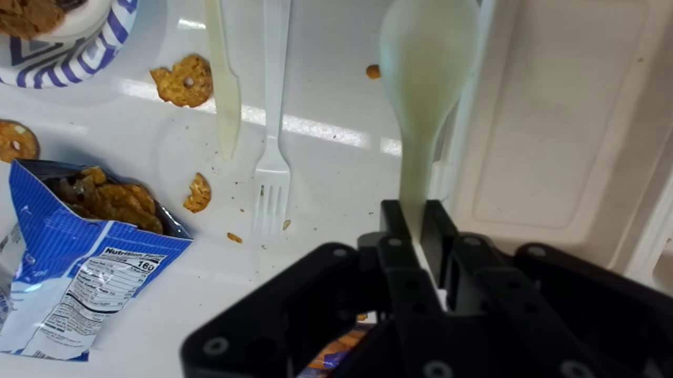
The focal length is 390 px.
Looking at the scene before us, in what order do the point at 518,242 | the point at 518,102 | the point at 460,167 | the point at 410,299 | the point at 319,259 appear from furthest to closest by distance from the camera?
the point at 518,242 → the point at 460,167 → the point at 518,102 → the point at 319,259 → the point at 410,299

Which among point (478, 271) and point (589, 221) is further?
point (589, 221)

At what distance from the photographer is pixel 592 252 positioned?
29.8 centimetres

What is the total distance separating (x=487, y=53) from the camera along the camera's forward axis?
25.3 centimetres

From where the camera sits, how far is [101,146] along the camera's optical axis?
28.7 cm

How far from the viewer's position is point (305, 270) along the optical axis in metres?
0.110

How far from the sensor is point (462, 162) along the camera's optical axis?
0.283 metres

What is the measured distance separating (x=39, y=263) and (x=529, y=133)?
34.9cm

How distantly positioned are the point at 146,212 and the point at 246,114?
111mm

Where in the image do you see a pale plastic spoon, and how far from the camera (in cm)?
(428, 57), 14.6 cm

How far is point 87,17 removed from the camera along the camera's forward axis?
0.249 m

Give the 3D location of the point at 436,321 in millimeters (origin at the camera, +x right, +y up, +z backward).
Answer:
(21, -28, -84)

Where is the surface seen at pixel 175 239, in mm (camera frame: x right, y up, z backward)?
(-125, -37, -295)

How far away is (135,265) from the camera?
1.001 feet

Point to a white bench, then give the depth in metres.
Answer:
(330,179), 0.292 metres

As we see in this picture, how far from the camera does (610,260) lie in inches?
11.13

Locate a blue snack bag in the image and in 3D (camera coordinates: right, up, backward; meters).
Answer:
[74,247], at (-0.180, -0.038, -0.262)

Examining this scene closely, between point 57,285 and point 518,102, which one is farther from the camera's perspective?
point 57,285

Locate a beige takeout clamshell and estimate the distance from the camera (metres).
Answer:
[547, 121], 0.267 metres

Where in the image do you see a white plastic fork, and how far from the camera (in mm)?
[272,173], 290 mm

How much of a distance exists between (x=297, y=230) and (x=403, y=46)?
19.6 centimetres

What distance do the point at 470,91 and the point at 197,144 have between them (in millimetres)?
194

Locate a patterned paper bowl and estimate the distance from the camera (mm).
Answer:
(102,55), 226 mm
